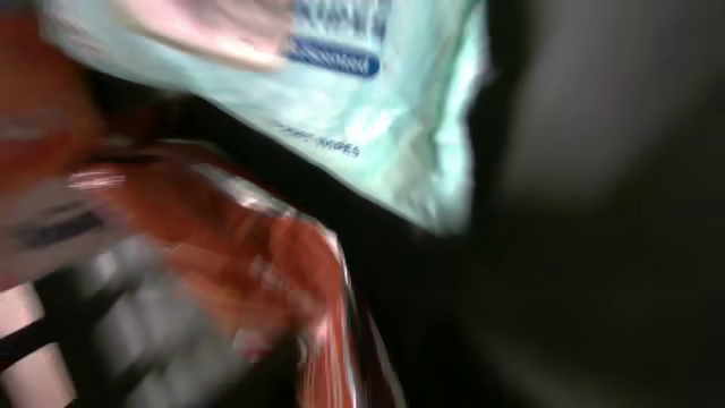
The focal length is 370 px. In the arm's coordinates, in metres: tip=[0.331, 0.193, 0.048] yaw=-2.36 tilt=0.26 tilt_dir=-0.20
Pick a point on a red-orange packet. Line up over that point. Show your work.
Red-orange packet: pixel (261, 261)
Spot straight below the gripper: (376, 282)
Error right in the image ~ -0.030 m
Error up in the image ~ 0.015 m
Image right, in the arm's axes = (cos(yaw), sin(yaw)) = (cos(-2.36), sin(-2.36)) = (-0.710, -0.704)
Image up, in the arm's axes = (-sin(yaw), cos(yaw)) = (0.704, -0.710)
Move = error right * image right + error up * image up = -0.030 * (-0.710, -0.704) + 0.015 * (0.704, -0.710) = (0.032, 0.010) m
New position = tip + move = (0.331, 0.193) + (0.032, 0.010) = (0.363, 0.203) m
Distance to move = sqrt(0.032**2 + 0.010**2) = 0.034 m
Already lined up (within 0.02 m)? 0.034 >= 0.02, so no
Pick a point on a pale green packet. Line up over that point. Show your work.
Pale green packet: pixel (374, 102)
Spot straight below the gripper: (376, 282)
Error right in the image ~ 0.003 m
Error up in the image ~ 0.057 m
Image right, in the arm's axes = (cos(yaw), sin(yaw)) = (cos(-2.36), sin(-2.36)) = (-0.710, -0.704)
Image up, in the arm's axes = (-sin(yaw), cos(yaw)) = (0.704, -0.710)
Move = error right * image right + error up * image up = 0.003 * (-0.710, -0.704) + 0.057 * (0.704, -0.710) = (0.038, -0.043) m
New position = tip + move = (0.331, 0.193) + (0.038, -0.043) = (0.369, 0.150) m
Distance to move = sqrt(0.038**2 + (-0.043)**2) = 0.057 m
Already lined up (within 0.02 m)? 0.057 >= 0.02, so no
